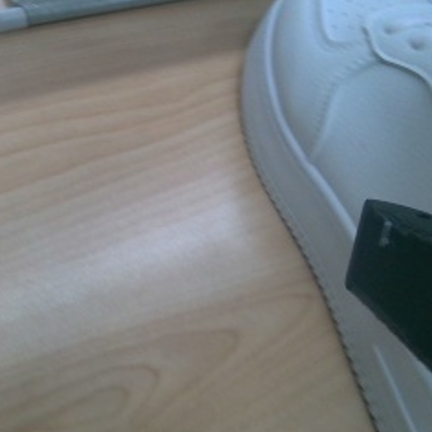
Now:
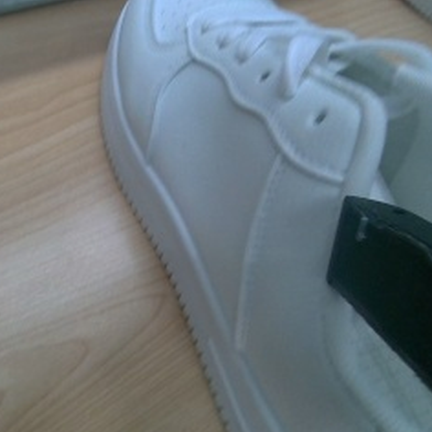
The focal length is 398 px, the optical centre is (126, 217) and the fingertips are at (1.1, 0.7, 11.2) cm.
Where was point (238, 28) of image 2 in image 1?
out of view
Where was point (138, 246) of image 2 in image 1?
[283, 244]
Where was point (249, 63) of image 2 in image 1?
out of view
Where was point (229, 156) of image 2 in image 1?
[430, 159]
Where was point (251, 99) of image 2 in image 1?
out of view
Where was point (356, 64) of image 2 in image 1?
out of view
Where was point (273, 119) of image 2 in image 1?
out of view
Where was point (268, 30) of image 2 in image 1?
out of view
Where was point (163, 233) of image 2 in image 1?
[320, 233]
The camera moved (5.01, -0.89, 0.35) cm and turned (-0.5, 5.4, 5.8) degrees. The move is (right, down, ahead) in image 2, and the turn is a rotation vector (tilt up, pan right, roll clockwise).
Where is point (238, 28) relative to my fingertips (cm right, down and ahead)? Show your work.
Match in image 1: out of view, so can't triangulate
Estimated depth ≈ 15.1 cm
Right of the camera = (x − centre x) × depth ÷ focal length = (238 − 126) × 15.1 ÷ 398 = 4.2 cm
Down from the camera = (y − centre y) × depth ÷ focal length = (28 − 217) × 15.1 ÷ 398 = -7.2 cm
From the fingertips = (right, down, depth) − fingertips = (4.2, -7.2, 15.1) − (1.1, 0.7, 11.2) = (3.1, -7.9, 3.9) cm
Would the fingertips close on that exact spot? no
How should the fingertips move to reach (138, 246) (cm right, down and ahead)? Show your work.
Match in image 1: (283, 244)
Lens distortion: small
With the camera's turn undone = (283, 244) rotated by (0.5, -5.4, -5.8) degrees = (243, 226)
Shift in x = 243 − 138 = 105 px
Pixels from centre = 243 − 126 = 117 px
Depth = (focal length × move right − pixels from centre × move ahead) ÷ shift = (398 × 5.01 − 117 × 0.35) ÷ 105 = (1993.98 − 40.95) ÷ 105 = 1953.03 ÷ 105 = 18.6 cm
Right of the camera = (x − centre x) × depth ÷ focal length = (138 − 126) × 18.6 ÷ 398 = 0.6 cm
Down from the camera = (y − centre y) × depth ÷ focal length = (246 − 217) × 18.6 ÷ 398 = 1.4 cm
From the fingertips = (right, down, depth) − fingertips = (0.6, 1.4, 18.6) − (1.1, 0.7, 11.2) = (-0.5, 0.7, 7.4) cm
Would the fingertips close on that exact spot? no
